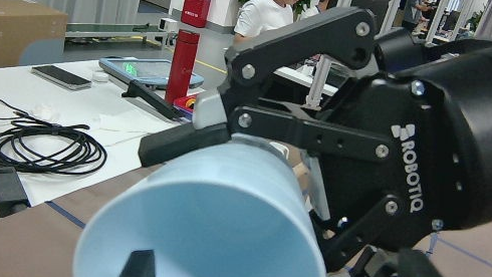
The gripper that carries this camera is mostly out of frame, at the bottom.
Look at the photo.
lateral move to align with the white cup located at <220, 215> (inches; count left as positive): 1
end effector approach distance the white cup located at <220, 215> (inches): 2
